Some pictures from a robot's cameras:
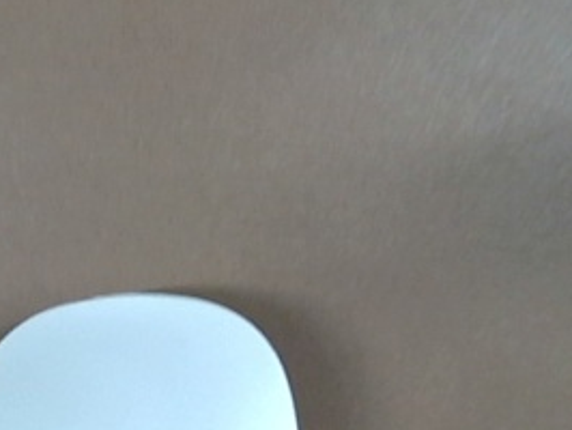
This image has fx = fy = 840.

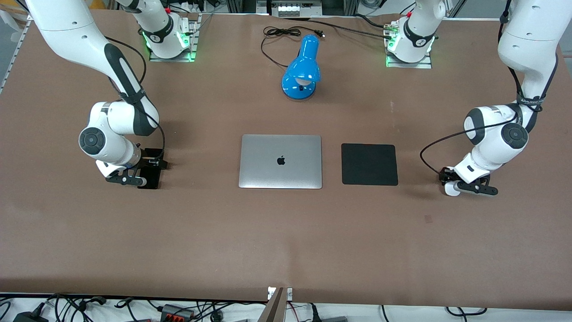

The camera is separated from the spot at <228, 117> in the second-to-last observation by 15.2 cm.
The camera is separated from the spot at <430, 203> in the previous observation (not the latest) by 15.5 cm.
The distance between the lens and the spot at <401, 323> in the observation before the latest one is 15.5 cm.
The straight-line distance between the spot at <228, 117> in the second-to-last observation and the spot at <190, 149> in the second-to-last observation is 0.9 cm.
